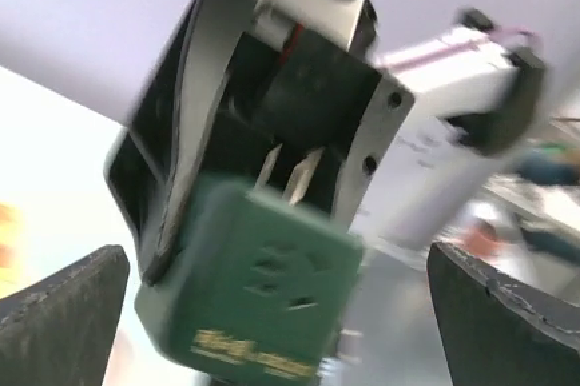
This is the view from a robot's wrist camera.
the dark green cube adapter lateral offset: left by 0.9cm
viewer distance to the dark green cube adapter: 15.9cm
